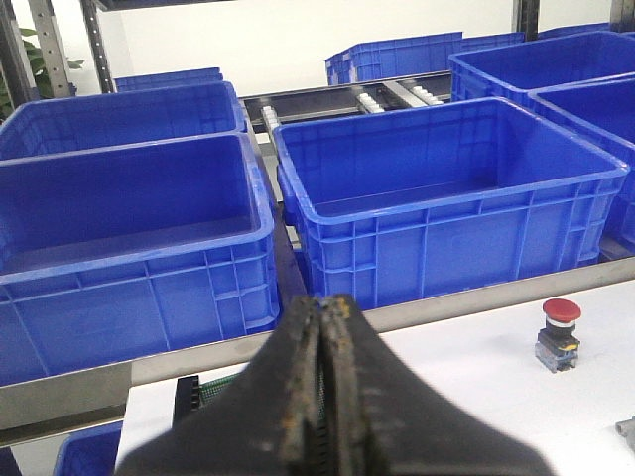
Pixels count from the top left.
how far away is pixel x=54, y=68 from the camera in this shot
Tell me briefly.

Depth: 57.1in.

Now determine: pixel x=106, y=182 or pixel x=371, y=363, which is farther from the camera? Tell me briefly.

Pixel x=106, y=182, I'd say.

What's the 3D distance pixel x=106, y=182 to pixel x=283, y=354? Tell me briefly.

approx 31.2in

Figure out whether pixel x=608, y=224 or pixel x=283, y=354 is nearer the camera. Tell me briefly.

pixel x=283, y=354

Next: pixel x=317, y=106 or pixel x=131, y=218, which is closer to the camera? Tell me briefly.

Pixel x=131, y=218.

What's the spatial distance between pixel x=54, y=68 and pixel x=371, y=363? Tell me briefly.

approx 64.7in

